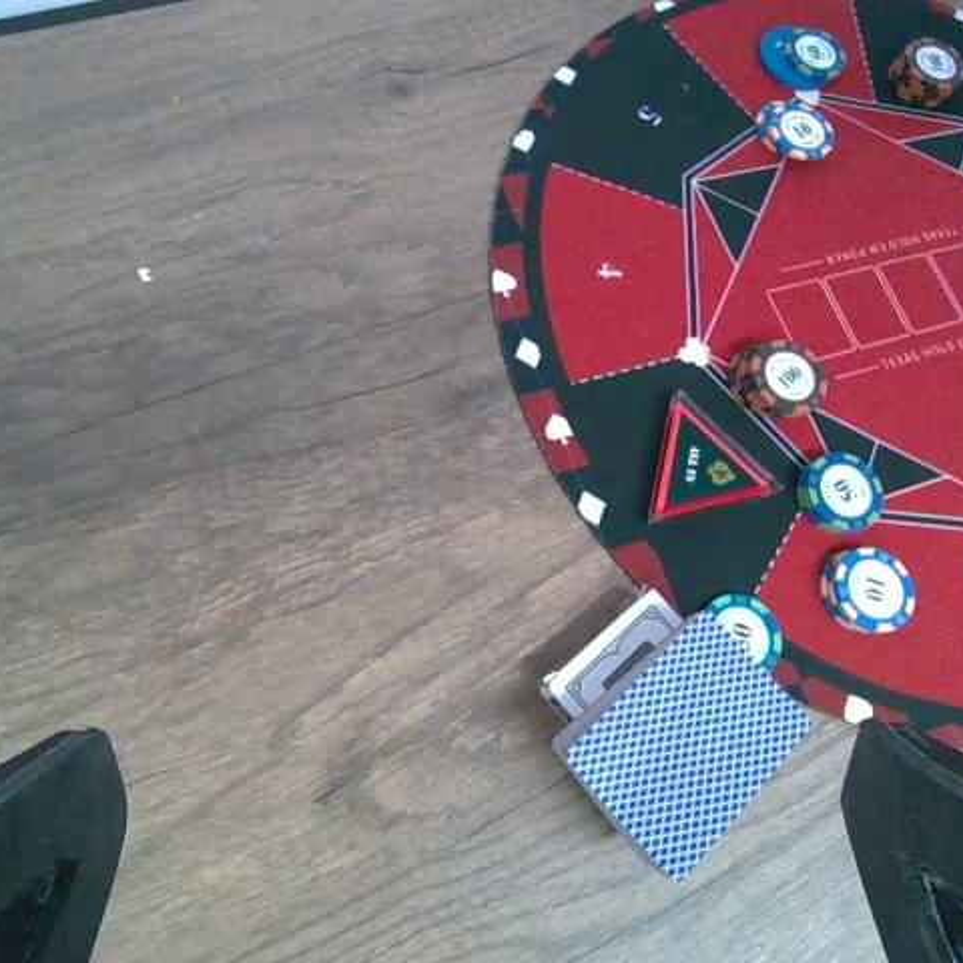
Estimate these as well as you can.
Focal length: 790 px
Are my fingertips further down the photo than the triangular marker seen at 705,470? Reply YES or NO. YES
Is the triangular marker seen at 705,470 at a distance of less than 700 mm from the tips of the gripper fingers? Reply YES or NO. YES
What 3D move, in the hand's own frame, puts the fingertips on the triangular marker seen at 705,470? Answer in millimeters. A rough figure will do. 108 mm to the right, 80 mm down, 276 mm forward
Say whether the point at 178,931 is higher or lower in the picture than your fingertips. lower
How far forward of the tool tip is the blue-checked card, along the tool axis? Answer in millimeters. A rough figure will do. about 163 mm
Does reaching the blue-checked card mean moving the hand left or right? right
